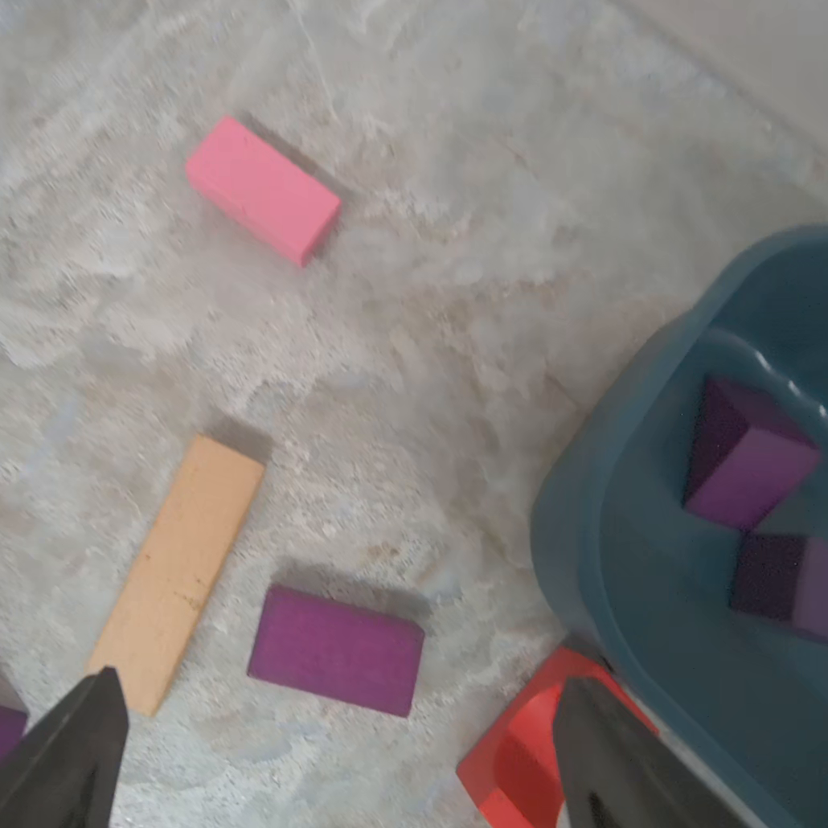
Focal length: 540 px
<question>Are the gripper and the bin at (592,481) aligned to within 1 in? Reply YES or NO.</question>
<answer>NO</answer>
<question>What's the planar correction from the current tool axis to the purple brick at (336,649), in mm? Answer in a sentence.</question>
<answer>Move the gripper 4 mm to the left and 80 mm down.</answer>
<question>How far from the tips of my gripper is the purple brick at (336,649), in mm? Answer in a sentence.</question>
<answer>The gap from the gripper tips to the purple brick at (336,649) is around 107 mm.</answer>
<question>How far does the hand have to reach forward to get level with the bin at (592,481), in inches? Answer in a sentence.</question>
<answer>The bin at (592,481) lies ahead of the gripper tips, along the gripper axis, by 2.6 in.</answer>
